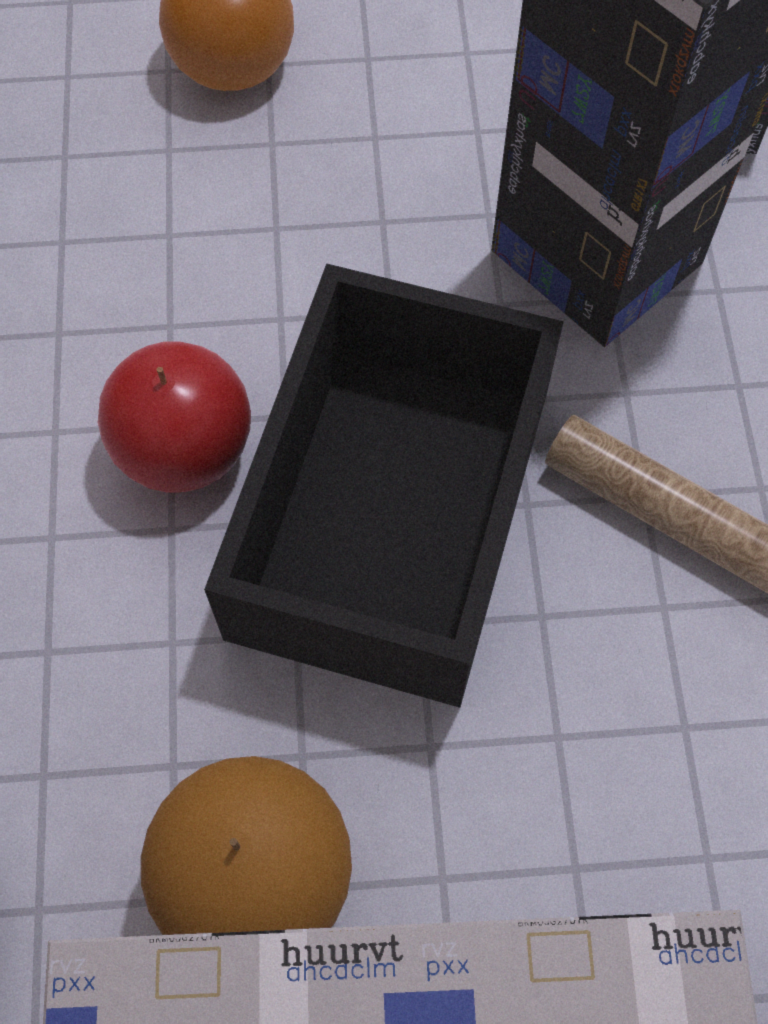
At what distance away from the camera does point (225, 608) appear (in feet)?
1.608

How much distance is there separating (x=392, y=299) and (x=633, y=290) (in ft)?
0.360

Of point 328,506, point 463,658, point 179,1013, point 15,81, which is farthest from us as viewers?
point 15,81

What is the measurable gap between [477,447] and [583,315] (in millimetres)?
82

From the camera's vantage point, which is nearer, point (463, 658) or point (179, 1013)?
point (179, 1013)

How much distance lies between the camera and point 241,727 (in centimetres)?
51.7

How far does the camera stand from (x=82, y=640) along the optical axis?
0.532 m

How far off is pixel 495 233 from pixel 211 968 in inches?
15.66

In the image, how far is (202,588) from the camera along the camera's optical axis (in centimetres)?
54.2

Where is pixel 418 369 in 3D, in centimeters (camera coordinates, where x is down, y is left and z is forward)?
(-6.5, -1.6, 57.9)

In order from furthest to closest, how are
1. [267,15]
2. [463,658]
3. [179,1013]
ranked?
[267,15] > [463,658] > [179,1013]

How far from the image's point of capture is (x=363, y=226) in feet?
2.029

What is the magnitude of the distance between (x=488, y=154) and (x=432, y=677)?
285mm

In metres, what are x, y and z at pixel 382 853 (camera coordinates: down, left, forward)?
(0.134, 0.001, 0.496)

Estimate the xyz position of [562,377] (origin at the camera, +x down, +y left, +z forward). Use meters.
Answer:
(-0.062, -0.082, 0.584)

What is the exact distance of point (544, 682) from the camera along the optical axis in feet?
1.721

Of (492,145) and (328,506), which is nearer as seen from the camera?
(328,506)

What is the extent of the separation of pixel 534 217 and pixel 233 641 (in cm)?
22.8

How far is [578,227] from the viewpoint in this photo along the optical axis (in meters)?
0.540

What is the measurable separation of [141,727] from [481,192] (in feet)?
1.008

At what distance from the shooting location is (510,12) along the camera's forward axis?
26.57 inches

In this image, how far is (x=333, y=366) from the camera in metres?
0.573
